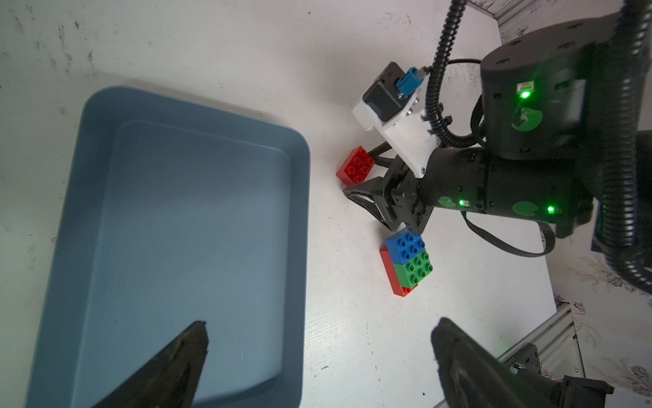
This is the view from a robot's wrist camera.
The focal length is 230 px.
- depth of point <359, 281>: 12.1 in
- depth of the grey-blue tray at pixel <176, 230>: 8.7 in
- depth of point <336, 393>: 10.7 in
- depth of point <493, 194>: 7.1 in
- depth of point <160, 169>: 8.7 in
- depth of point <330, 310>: 11.1 in
